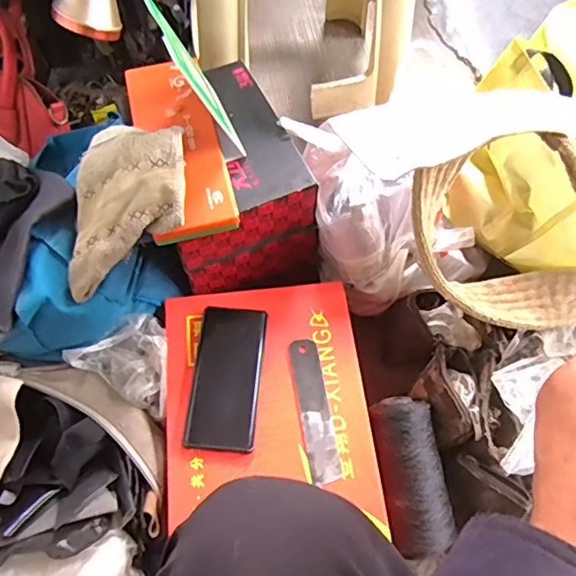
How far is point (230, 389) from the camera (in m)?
0.614
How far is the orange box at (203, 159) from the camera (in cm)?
60.6
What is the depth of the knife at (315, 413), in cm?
60.4
